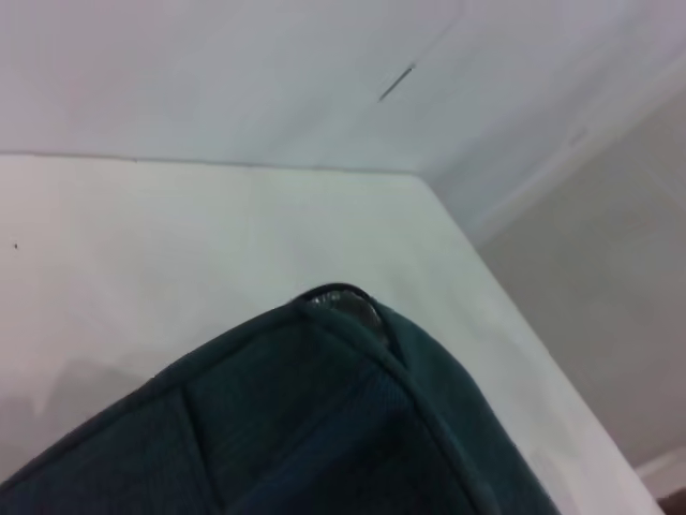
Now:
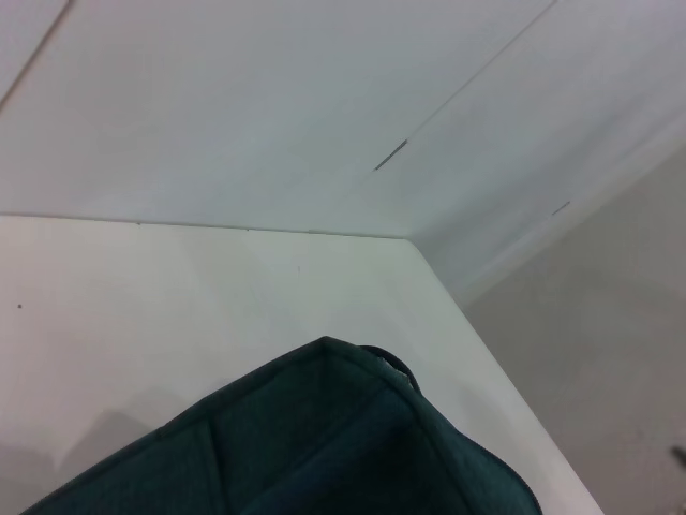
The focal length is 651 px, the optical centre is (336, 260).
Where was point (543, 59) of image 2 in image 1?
out of view
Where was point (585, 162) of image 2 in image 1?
[602, 89]
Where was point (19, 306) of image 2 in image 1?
[15, 246]
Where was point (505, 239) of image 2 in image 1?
[519, 174]
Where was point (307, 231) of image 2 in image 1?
[311, 168]
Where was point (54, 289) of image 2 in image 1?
[48, 229]
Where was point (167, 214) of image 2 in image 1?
[163, 152]
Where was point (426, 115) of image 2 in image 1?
[430, 39]
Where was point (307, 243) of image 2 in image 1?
[311, 180]
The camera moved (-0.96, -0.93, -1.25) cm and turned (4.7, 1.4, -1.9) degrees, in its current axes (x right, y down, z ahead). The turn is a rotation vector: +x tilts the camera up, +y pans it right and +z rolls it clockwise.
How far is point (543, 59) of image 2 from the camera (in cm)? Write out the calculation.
Match in image 1: out of view, so can't triangulate
Estimated depth ≈ 63.2 cm
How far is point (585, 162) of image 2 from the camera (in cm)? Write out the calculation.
Match in image 1: (602, 89)
Lens distortion: small
Without the rotation = (602, 89) rotated by (-4.7, -1.4, 1.9) degrees = (584, 155)
Disparity in y = 155 − 162 = -7 px, too small to triangulate
Estimated depth ≈ 106.1 cm
